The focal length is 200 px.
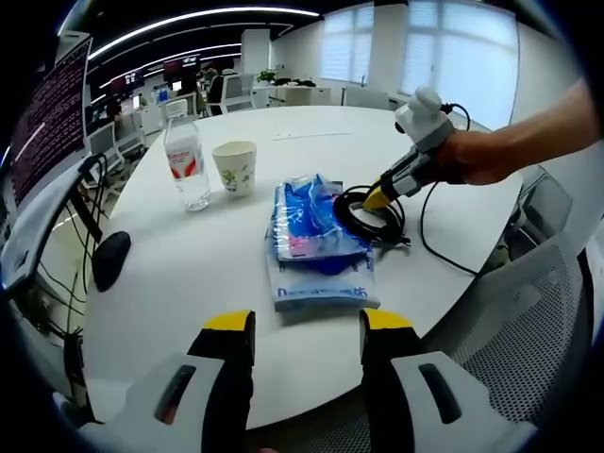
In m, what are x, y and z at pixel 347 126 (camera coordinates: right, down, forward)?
(0.158, -0.388, 0.710)

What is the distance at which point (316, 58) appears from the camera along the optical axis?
129.41 inches

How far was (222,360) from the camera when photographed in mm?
60

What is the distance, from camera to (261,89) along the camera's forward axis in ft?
8.367

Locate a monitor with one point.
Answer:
(47, 132)

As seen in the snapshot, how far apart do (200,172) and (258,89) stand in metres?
3.083

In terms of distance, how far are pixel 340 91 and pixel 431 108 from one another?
388.9 centimetres

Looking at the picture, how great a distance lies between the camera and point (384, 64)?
85.38 inches

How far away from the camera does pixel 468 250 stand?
0.826 feet

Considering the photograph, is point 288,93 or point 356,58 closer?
point 356,58

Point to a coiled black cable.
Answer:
[370, 209]

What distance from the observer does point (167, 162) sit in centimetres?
43.9

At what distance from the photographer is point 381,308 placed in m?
0.188

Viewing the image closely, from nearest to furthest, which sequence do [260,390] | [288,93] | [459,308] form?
[260,390] < [459,308] < [288,93]

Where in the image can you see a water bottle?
(188,162)

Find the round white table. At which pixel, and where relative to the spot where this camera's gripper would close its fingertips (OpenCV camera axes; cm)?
(189, 264), offset (-14.4, -0.1, 8.9)

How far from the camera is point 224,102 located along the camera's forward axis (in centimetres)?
183.6

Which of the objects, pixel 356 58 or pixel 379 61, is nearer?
pixel 379 61

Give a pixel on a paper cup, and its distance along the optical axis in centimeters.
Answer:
(236, 168), 27.8 centimeters

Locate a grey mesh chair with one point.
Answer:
[528,331]

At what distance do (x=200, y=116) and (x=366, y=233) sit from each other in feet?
8.499

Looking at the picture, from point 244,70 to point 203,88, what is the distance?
3.386 meters

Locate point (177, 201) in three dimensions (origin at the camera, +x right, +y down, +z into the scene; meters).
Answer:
(-0.236, -0.043, 0.306)
